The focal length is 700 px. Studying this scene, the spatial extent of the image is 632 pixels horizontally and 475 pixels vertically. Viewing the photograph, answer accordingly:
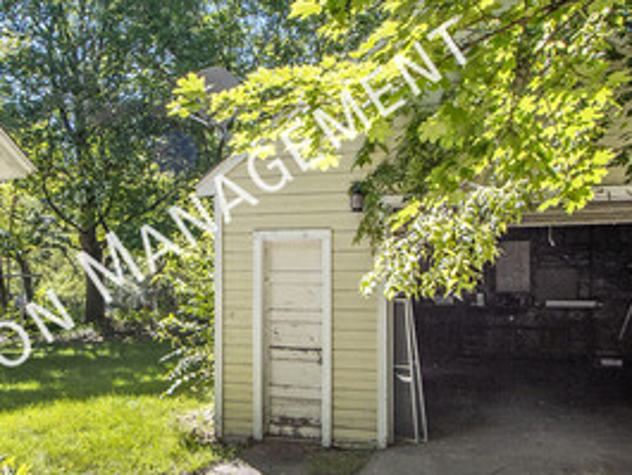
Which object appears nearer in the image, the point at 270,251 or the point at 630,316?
the point at 270,251

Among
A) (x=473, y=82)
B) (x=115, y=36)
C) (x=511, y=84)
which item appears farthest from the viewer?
(x=115, y=36)

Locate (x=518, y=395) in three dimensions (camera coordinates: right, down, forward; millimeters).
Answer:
(2847, 2280, 11026)

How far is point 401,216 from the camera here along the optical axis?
15.7 ft

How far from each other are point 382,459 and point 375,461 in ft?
0.36

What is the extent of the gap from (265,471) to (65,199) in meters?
13.2

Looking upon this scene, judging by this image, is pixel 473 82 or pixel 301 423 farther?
pixel 301 423

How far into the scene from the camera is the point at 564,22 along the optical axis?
152 inches

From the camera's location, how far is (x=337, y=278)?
7.59 metres

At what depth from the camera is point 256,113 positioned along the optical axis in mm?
3378

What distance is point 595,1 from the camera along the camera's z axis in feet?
9.80

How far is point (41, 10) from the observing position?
17543 mm

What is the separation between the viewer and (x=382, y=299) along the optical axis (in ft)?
24.5

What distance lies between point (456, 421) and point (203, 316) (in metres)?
3.48

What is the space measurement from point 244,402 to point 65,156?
12630 mm

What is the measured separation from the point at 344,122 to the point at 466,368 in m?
10.8

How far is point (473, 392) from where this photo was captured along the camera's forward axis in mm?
11076

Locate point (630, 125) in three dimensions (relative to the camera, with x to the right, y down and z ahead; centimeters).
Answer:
(280, -104, 697)

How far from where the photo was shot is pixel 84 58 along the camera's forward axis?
714 inches

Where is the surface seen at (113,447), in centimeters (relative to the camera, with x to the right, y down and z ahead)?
(-213, 217, 709)

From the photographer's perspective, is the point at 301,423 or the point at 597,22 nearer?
the point at 597,22

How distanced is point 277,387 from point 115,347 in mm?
8960

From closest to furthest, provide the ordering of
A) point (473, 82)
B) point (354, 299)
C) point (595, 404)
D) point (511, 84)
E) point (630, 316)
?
point (473, 82) < point (511, 84) < point (354, 299) < point (595, 404) < point (630, 316)
